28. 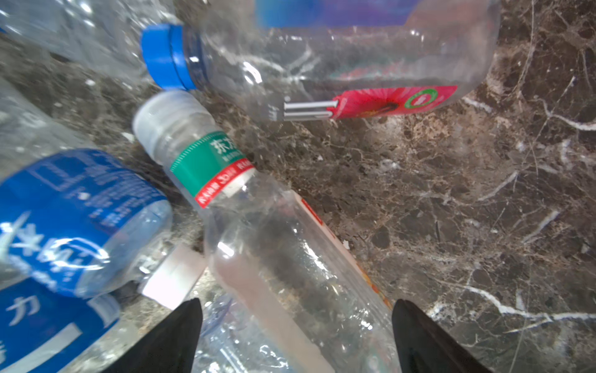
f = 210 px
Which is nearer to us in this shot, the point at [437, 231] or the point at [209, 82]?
The point at [209, 82]
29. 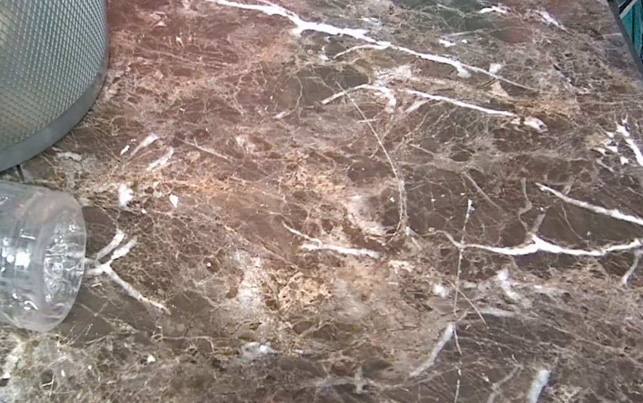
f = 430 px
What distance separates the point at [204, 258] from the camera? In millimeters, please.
Around 244 mm
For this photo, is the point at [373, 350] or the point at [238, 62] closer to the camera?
The point at [373, 350]
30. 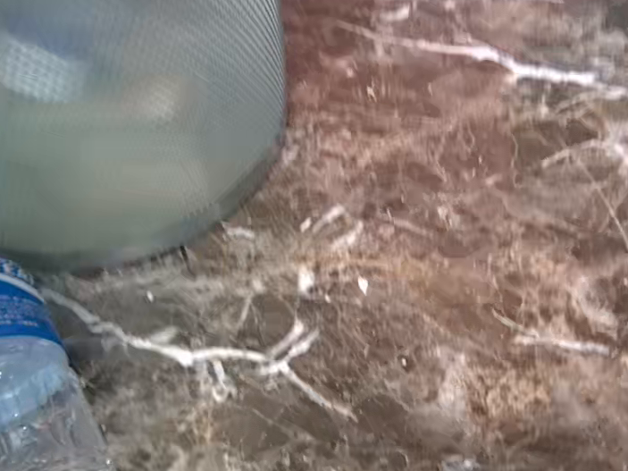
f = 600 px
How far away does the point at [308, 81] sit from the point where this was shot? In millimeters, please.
Around 415 mm
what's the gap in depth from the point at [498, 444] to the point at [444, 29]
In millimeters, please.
Around 178 mm
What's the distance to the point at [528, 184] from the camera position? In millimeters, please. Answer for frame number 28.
Around 180 mm
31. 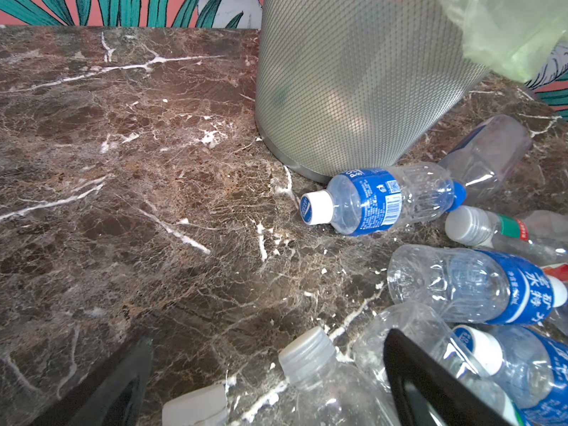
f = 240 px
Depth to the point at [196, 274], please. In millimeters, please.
Around 221 mm
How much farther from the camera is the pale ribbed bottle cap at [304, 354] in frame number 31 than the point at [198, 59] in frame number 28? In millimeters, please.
59 mm
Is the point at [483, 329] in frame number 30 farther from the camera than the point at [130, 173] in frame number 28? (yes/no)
Yes
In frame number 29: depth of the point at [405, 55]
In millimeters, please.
Around 395 mm
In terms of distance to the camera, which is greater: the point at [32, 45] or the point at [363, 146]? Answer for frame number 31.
The point at [32, 45]
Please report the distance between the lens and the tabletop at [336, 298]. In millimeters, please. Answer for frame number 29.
Around 254 mm
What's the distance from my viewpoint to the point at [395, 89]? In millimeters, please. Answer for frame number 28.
Around 107 mm
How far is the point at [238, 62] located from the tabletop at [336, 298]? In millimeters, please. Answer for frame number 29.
Around 190 mm
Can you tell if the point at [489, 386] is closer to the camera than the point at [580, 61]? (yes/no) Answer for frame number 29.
Yes
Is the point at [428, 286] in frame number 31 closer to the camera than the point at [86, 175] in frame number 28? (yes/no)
No
